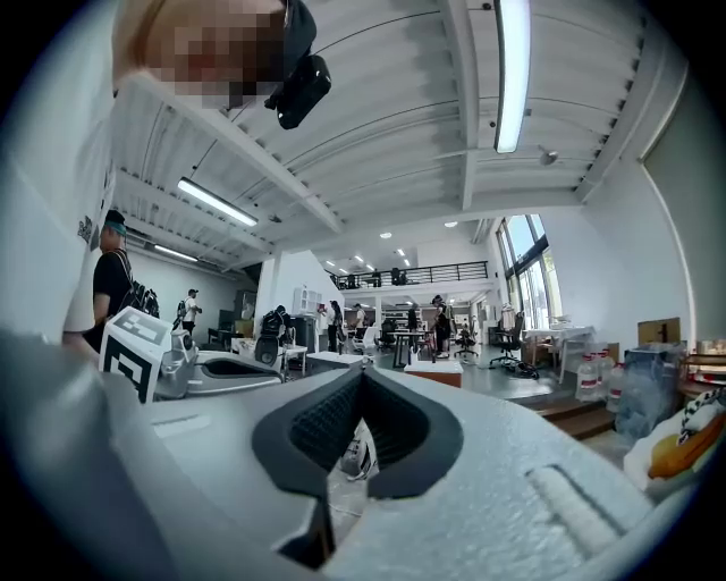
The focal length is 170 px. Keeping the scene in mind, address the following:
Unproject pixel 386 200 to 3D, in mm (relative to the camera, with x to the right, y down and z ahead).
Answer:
(312, -1133, 2167)

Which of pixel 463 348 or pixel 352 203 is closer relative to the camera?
pixel 352 203

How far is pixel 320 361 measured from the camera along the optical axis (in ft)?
7.003

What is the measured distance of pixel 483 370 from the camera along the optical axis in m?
2.630

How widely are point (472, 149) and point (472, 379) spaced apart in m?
3.035

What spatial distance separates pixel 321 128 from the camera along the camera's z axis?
119.0cm

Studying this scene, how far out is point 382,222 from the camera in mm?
2401

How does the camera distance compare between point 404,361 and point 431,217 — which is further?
point 404,361

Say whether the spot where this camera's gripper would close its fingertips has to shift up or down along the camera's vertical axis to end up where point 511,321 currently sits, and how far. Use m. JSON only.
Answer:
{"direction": "down", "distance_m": 1.100}

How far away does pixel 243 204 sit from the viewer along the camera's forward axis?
2.125 meters

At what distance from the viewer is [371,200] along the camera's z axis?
7.128ft

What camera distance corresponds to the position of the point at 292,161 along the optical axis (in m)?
1.522

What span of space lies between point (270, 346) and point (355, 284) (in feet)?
12.650

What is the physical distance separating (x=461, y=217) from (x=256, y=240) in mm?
3644

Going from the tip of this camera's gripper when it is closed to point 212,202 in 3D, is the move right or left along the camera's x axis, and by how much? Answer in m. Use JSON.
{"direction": "left", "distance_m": 1.788}

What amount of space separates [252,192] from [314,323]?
2633 millimetres

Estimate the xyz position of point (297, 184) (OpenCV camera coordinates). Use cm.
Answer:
(-77.2, -117.9, 178.7)

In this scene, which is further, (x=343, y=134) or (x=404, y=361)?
(x=404, y=361)

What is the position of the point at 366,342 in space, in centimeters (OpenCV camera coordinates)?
(8.9, 135.0, 385.2)

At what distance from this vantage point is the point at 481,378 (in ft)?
7.357

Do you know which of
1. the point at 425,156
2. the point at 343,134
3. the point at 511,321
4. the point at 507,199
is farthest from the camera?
the point at 511,321

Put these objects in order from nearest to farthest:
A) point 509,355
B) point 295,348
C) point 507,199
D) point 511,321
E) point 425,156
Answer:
point 425,156 < point 507,199 < point 295,348 < point 509,355 < point 511,321

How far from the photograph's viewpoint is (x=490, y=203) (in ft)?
5.866

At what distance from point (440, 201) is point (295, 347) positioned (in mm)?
3153

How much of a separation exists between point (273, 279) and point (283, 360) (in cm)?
155.3

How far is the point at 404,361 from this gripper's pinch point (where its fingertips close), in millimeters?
4101

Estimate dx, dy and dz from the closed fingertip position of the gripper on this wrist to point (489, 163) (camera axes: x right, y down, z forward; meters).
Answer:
(1.378, -1.357, 1.269)
